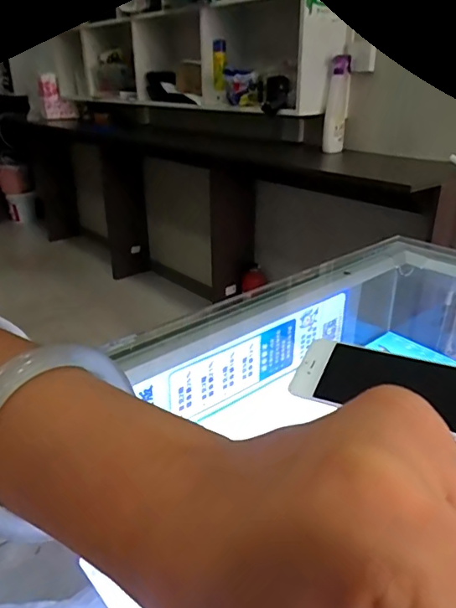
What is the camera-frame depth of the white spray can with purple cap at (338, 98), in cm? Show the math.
Edge pixels: (343, 54), (330, 154)
Physical span parallel to the image plane ≈ 34.2 cm
Span in pixels = √((343 - 330)² + (154 - 54)²) = 101 px
Focal length ≈ 490 px
Distance = focal length × physical span / span in pixels = 490 × 34.2 / 101 = 165.9 cm
